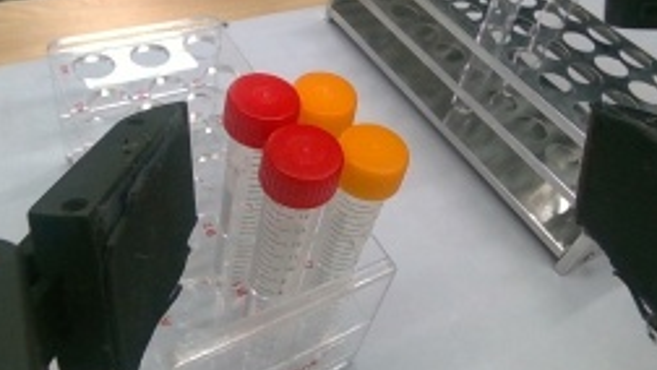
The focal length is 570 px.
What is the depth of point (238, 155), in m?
0.161
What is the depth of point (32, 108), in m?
0.311
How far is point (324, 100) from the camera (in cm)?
16.9
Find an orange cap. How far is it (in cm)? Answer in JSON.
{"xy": [376, 149], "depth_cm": 15.7}
